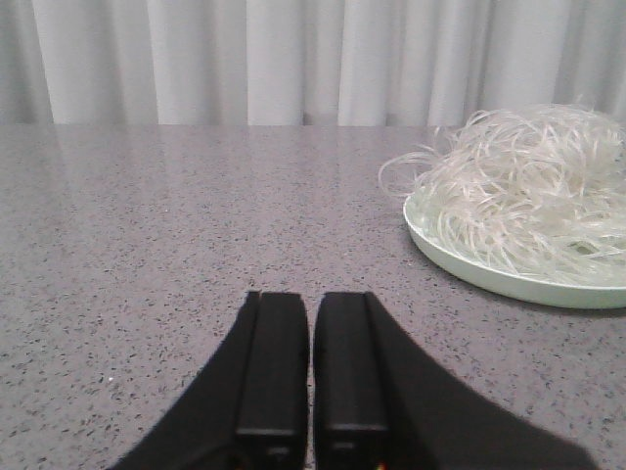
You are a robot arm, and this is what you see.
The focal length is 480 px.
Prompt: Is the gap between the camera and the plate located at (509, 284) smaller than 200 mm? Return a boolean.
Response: false

